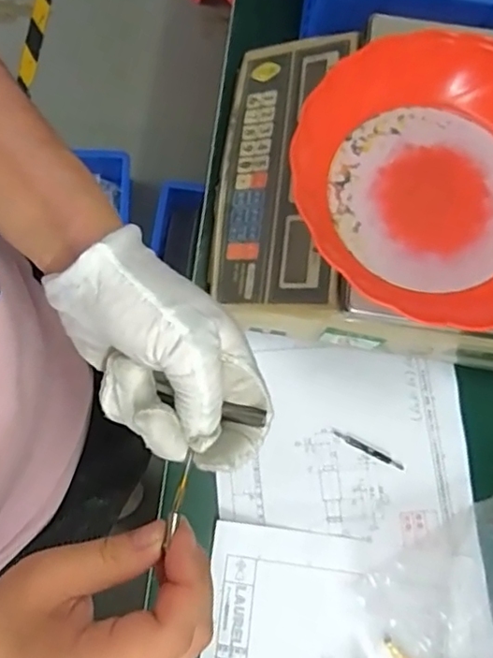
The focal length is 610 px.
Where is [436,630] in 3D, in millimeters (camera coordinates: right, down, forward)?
(143, 233, 508)

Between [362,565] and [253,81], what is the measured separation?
41.8cm

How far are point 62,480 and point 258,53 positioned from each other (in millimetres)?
397

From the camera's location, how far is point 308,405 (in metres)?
0.538

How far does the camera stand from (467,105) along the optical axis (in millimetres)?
471

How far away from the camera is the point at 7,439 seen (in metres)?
0.338

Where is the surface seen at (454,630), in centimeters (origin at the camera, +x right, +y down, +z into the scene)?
(15.7, 23.3, 51.1)

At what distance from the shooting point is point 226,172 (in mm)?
535

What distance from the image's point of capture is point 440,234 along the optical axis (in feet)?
1.507

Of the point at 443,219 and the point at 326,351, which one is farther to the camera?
the point at 326,351

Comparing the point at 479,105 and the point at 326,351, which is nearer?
the point at 479,105

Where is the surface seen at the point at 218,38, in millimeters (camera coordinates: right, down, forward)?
(-69, -656, 1355)

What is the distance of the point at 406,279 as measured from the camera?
1.477 ft

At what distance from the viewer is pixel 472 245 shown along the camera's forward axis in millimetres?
458

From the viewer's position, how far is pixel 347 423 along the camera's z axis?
53.9 centimetres

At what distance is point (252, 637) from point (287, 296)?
26.8cm

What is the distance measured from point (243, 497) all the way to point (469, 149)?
324 mm

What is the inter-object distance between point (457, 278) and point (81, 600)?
32.8 centimetres

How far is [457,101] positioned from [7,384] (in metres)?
0.378

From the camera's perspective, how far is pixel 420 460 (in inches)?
21.28
